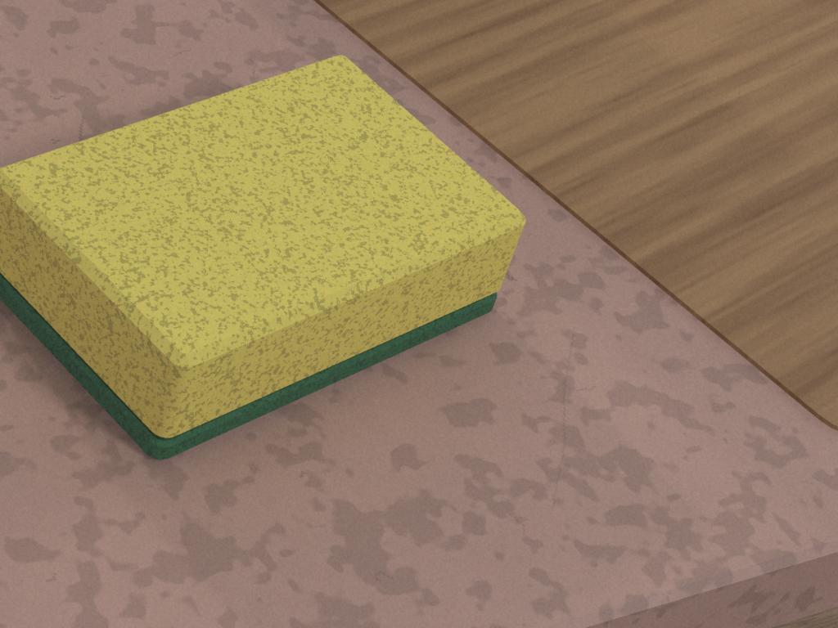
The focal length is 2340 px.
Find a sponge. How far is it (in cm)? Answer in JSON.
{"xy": [248, 250], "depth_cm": 52.2}
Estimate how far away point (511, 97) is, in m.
0.645
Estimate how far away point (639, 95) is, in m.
0.662
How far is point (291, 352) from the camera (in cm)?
51.9
